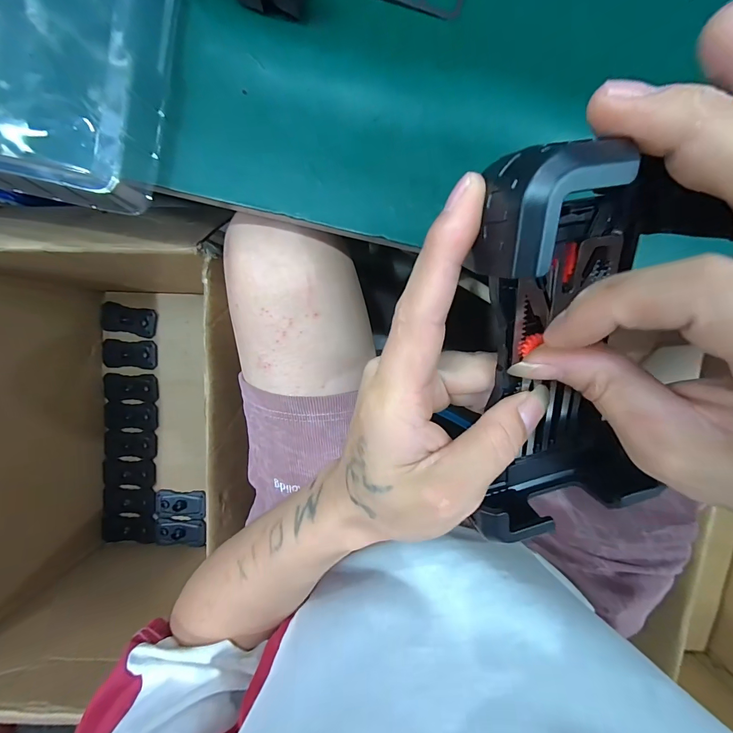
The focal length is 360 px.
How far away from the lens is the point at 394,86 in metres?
0.225

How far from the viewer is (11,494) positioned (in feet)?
1.970

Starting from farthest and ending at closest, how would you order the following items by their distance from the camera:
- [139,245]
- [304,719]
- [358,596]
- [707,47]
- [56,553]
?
[56,553]
[139,245]
[358,596]
[304,719]
[707,47]

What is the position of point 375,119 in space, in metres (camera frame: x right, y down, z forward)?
(0.006, -0.154, 0.226)

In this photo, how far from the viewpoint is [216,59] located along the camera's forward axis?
8.81 inches

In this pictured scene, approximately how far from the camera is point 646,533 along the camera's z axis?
0.345m

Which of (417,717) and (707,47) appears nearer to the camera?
(707,47)

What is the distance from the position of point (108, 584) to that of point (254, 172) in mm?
916

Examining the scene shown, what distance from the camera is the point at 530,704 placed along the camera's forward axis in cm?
21.2

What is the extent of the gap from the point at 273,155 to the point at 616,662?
36.8 centimetres

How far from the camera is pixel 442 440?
0.144 m

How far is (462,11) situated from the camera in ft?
0.720

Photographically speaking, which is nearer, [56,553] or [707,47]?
[707,47]

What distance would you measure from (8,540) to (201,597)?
24.03 inches

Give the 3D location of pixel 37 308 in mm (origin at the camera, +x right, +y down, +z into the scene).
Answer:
(-546, -97, 601)

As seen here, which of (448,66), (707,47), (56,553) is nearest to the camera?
(707,47)

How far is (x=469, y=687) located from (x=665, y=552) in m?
0.262

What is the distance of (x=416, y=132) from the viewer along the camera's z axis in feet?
0.751

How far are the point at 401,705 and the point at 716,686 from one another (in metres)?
0.937

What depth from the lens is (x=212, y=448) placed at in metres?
0.423

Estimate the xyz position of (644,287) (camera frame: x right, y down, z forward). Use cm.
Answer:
(7.4, -2.1, 9.7)
